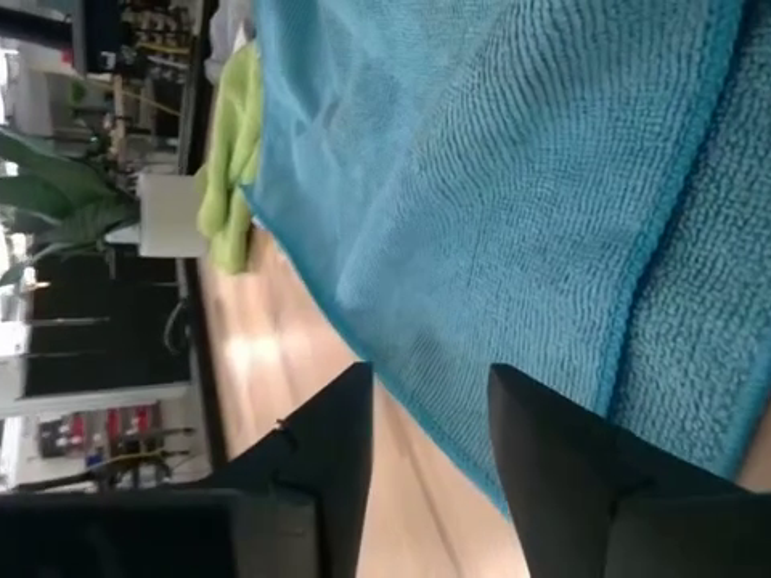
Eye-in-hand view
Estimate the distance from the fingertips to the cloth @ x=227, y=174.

Around 36.6 cm.

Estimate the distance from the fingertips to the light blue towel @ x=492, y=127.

Around 7.3 cm.

